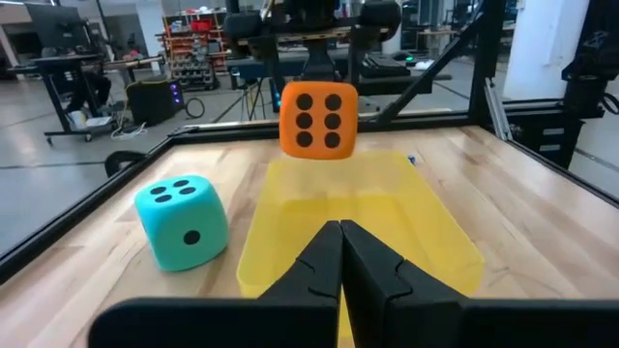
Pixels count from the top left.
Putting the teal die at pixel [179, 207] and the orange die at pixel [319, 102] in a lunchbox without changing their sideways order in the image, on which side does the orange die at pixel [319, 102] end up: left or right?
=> right
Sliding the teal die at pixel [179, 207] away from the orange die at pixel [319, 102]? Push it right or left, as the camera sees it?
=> left
